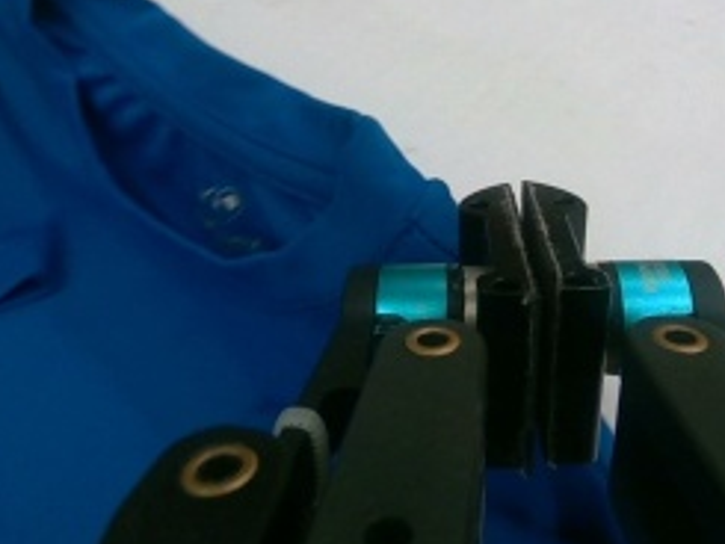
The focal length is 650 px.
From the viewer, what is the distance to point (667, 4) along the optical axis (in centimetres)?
26.5

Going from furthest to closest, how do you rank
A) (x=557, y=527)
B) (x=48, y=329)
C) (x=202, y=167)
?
(x=48, y=329)
(x=202, y=167)
(x=557, y=527)

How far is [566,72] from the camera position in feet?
0.813

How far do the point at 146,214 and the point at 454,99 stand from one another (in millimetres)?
121

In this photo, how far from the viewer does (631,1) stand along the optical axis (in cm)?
27.0

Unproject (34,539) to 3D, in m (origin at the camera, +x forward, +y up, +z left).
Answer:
(0.171, -0.065, 0.079)

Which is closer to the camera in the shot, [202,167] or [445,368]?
[445,368]

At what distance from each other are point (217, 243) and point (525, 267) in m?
0.119

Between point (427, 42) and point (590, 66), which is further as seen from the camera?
point (427, 42)

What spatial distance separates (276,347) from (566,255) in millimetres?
107

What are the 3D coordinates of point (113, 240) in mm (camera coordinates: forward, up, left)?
(214, 10, 77)

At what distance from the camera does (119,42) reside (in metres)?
0.187

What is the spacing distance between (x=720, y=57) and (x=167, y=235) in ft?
0.719

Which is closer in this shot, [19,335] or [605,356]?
[605,356]

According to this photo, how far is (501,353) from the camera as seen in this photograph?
0.277ft

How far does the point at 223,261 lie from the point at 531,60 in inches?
6.03

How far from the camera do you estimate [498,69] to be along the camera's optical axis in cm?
25.5

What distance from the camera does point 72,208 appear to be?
22.1cm

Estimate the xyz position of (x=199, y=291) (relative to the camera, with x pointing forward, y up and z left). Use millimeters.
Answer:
(197, -5, 47)

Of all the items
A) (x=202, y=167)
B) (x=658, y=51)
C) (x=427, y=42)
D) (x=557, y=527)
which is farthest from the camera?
(x=427, y=42)

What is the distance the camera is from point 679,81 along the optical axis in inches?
9.25

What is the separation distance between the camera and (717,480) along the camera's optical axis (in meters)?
0.051

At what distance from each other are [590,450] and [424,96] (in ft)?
0.625
